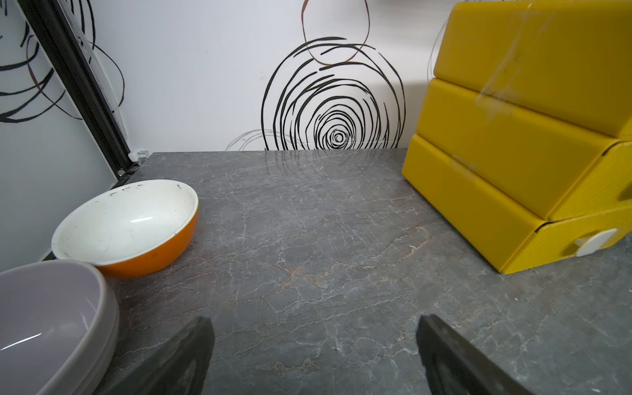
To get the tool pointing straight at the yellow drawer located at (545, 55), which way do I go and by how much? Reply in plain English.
Correction is 0.192 m to the right and 0.105 m up.
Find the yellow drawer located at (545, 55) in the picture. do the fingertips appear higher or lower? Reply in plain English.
The fingertips are lower in the picture.
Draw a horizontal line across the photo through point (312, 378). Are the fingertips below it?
No.
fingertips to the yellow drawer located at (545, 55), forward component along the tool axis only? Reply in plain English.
0.151 m forward.
